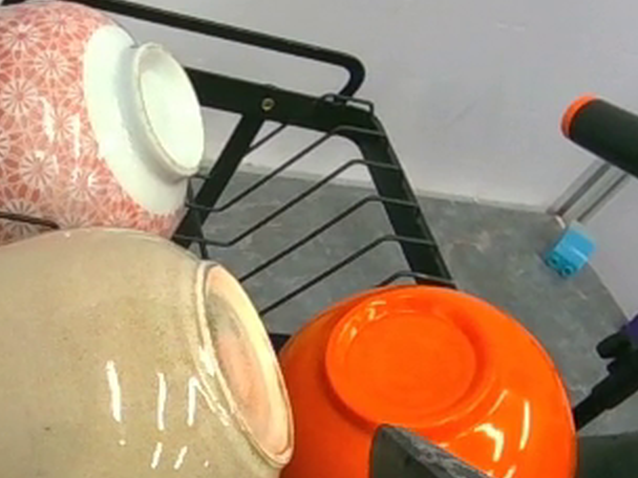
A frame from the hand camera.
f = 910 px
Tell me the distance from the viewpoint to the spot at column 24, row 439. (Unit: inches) 8 inches.
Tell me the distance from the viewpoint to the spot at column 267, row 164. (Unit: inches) 33 inches.
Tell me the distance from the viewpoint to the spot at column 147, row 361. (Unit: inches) 8 inches.
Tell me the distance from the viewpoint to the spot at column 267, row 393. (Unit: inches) 10 inches.
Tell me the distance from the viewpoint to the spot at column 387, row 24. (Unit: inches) 31 inches.
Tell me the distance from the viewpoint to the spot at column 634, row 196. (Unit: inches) 41 inches.
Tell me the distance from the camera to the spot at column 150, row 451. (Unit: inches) 8 inches.
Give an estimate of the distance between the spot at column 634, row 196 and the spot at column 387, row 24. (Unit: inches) 15 inches.
